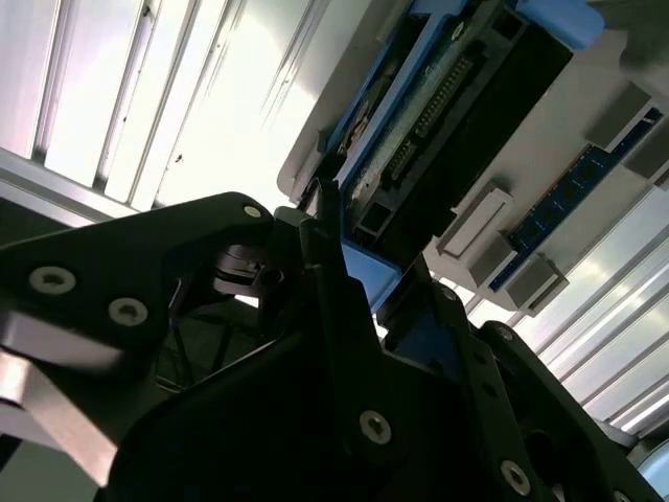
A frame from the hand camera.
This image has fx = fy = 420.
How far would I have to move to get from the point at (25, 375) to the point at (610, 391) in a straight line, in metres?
0.440
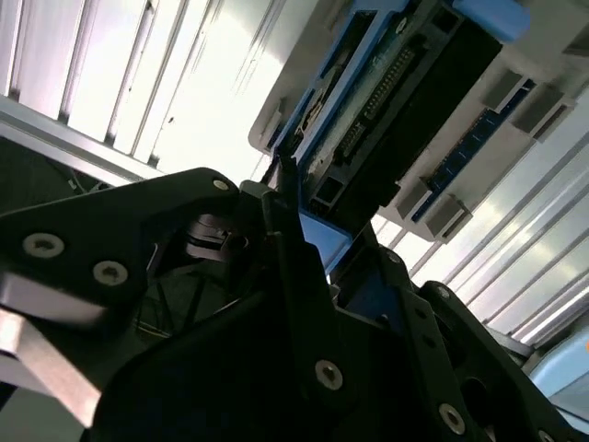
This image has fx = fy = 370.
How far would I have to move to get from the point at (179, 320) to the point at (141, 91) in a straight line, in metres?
1.330
